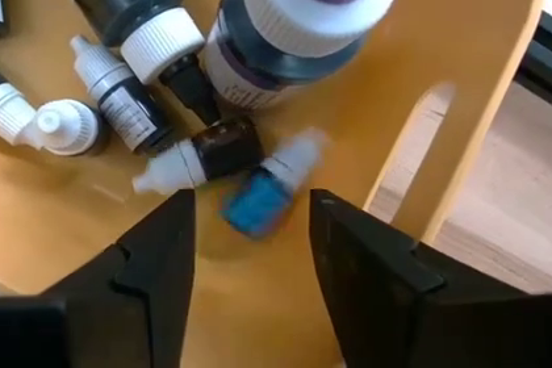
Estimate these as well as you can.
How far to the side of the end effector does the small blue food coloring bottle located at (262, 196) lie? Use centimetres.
right 0.6 centimeters
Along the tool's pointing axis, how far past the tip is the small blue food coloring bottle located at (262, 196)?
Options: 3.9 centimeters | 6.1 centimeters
3.9 centimeters
